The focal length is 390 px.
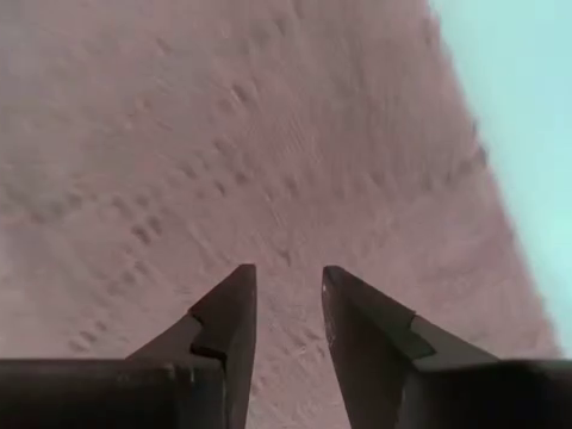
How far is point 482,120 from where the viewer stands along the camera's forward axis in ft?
0.484

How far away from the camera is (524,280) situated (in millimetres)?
165

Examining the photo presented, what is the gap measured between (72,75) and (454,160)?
0.139m

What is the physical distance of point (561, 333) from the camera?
173 mm

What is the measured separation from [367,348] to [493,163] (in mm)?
108

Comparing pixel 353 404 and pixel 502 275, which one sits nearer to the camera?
pixel 353 404

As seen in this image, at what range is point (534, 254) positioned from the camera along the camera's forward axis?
6.42 inches

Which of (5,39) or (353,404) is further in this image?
(5,39)

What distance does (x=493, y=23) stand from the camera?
0.140 m

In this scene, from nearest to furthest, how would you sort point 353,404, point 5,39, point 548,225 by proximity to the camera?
point 353,404 < point 5,39 < point 548,225

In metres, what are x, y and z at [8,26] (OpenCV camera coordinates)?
(-0.090, -0.061, 0.117)

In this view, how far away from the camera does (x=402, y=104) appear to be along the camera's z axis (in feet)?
0.466

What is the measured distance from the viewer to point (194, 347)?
0.060m

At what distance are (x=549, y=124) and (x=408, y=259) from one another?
71 mm

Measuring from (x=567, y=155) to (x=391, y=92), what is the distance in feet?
0.240

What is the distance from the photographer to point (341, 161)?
14.3cm

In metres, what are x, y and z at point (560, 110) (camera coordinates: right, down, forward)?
(0.100, -0.038, 0.151)
